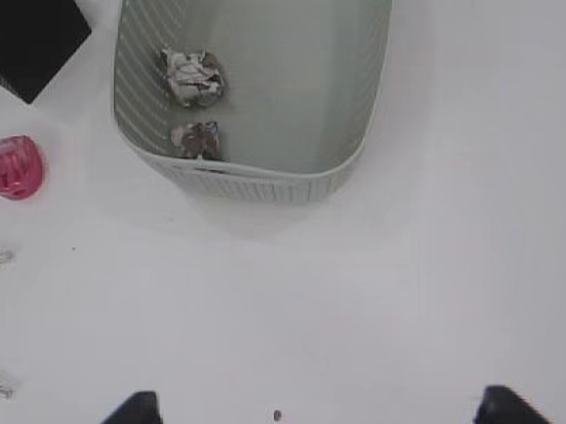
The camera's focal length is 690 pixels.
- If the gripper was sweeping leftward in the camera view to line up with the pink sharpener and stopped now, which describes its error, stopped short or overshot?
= stopped short
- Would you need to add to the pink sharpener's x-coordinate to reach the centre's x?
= yes
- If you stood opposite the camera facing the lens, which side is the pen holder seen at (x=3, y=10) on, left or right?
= right
